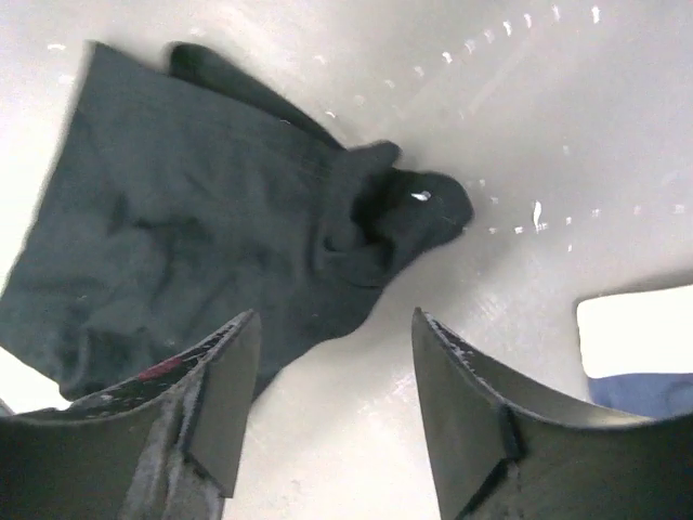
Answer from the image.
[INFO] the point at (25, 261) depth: 242 mm
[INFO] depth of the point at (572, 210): 196 mm
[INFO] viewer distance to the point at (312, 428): 237 mm
